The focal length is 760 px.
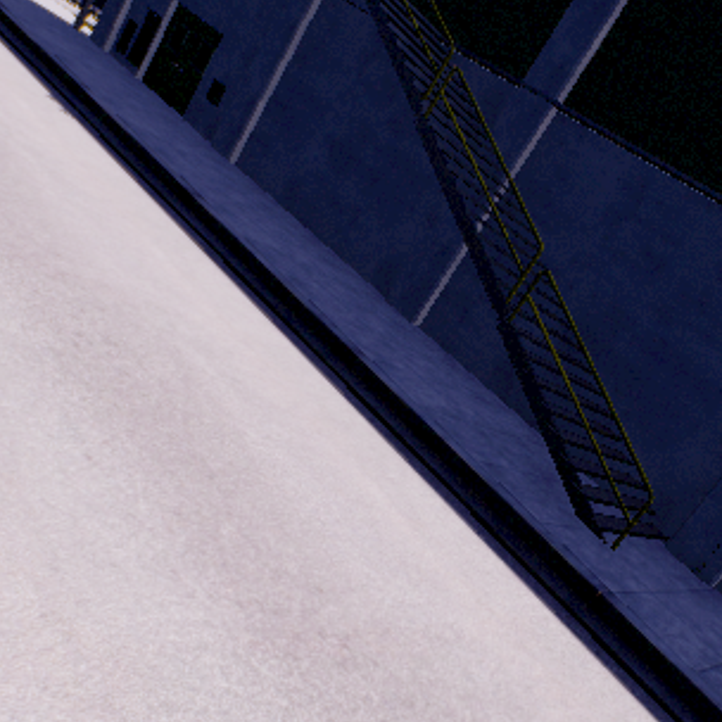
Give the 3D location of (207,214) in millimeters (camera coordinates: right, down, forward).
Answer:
(-2339, -2234, 13829)

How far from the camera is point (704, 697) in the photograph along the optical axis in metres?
6.57

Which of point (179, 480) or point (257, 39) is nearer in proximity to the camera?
point (179, 480)

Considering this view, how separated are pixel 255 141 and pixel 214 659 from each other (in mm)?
18449

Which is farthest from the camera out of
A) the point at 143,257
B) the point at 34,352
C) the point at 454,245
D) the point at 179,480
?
the point at 454,245

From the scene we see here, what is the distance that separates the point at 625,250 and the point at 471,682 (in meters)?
10.0

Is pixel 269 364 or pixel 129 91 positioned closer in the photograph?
pixel 269 364

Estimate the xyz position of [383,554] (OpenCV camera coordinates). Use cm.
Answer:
(20, 166, 636)

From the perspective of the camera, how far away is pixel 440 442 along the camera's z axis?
375 inches

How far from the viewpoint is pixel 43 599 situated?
3961mm

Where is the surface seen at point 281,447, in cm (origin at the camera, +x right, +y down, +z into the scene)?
(-69, 85, 728)

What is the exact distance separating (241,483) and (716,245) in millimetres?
9527

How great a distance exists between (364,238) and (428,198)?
181 centimetres

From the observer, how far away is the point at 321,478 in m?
7.13

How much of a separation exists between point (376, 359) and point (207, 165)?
8984mm

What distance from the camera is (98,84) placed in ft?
64.0

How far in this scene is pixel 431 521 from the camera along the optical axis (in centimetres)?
762

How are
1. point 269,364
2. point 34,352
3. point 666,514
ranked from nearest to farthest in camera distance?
point 34,352, point 269,364, point 666,514

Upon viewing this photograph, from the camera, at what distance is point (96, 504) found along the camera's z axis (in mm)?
4943

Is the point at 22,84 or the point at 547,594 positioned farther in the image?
the point at 22,84

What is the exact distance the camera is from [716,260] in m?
12.2

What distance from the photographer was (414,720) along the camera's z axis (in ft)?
14.6

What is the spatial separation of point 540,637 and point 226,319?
555cm
